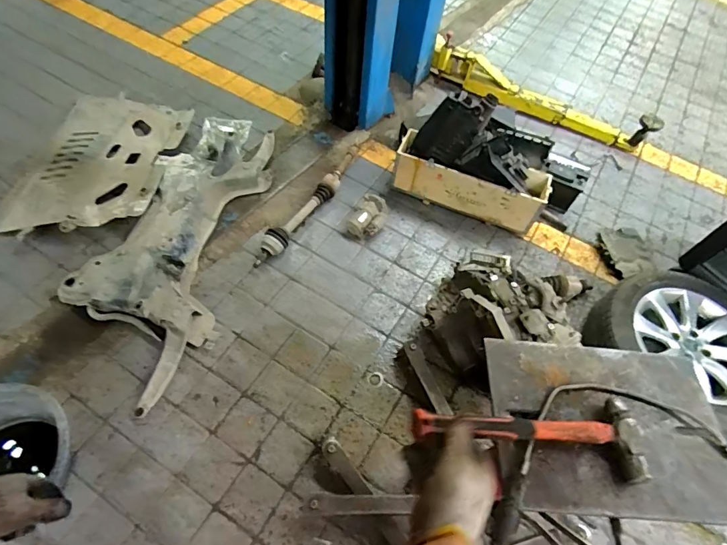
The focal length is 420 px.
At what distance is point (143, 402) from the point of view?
139.6cm

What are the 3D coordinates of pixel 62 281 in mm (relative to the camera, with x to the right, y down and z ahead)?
(-1115, 35, 1571)

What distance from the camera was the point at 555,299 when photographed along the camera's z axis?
139.0cm

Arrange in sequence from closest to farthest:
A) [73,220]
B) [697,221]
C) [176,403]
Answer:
[176,403]
[73,220]
[697,221]

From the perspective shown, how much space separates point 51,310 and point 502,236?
1.857 meters

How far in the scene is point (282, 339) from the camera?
5.198 ft

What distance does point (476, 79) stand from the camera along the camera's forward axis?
2.399m

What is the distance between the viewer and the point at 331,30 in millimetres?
2168

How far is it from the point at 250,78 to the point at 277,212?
1064 mm

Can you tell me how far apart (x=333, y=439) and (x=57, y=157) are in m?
1.791

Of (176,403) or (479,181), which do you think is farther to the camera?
(479,181)

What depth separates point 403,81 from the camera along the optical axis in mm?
2333

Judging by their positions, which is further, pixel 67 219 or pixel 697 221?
pixel 697 221

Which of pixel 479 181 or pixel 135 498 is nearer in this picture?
pixel 135 498

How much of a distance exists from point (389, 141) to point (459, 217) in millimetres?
601

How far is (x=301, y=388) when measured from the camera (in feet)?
4.884

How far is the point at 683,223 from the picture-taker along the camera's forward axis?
2.027 m

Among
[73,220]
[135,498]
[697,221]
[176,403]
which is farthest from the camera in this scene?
[697,221]

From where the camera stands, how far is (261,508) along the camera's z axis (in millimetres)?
1283

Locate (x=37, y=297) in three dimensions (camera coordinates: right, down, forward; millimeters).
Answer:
(-1217, 92, 1581)

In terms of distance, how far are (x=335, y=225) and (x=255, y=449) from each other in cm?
97.8

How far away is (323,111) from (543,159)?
1159mm

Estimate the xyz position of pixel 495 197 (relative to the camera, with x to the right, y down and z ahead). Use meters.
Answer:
(0.573, -0.328, 1.841)
